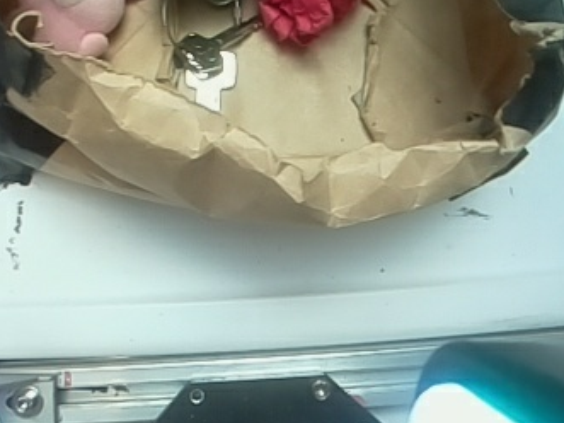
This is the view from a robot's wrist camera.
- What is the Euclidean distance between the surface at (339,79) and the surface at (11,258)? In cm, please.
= 19.7
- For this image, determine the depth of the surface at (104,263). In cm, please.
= 27.9
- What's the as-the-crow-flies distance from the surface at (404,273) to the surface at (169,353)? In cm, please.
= 12.7
